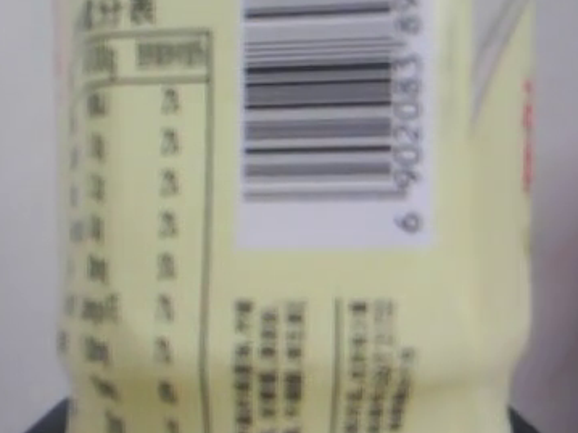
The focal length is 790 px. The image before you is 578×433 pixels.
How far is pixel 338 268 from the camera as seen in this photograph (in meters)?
0.072

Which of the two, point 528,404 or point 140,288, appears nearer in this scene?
point 140,288

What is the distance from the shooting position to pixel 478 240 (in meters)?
0.079

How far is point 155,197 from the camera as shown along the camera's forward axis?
0.075 metres

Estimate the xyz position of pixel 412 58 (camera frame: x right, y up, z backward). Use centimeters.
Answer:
(1.1, 1.5, -7.4)

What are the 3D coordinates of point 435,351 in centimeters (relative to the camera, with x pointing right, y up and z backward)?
(1.4, -1.3, -7.3)

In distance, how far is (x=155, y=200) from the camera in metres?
0.075

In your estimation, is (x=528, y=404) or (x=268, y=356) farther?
(x=528, y=404)

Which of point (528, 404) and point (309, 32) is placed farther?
point (528, 404)

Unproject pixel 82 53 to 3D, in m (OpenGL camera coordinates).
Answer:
(-0.020, 0.016, -0.079)

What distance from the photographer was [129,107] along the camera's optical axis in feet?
0.249

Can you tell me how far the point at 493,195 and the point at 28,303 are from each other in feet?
0.522

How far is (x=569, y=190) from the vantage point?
0.227m

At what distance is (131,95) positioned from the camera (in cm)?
7.6

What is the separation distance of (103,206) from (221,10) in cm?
2.2

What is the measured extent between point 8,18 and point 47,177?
0.042 metres

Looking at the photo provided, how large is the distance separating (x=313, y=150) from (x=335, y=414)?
24mm

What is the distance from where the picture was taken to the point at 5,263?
21.0cm

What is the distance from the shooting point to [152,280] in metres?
0.074
